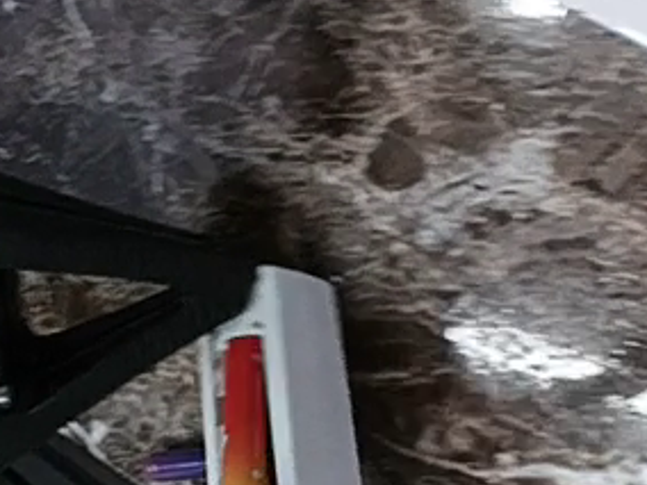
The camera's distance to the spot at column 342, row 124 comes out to 18.3 centimetres.
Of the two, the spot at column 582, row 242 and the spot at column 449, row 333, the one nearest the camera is the spot at column 582, row 242.
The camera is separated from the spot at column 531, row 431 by 16.0 centimetres.
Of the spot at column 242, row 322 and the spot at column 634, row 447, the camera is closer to the spot at column 634, row 447.
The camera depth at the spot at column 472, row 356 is 16.8 centimetres.
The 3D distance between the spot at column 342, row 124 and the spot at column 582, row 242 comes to 6.4 centimetres.
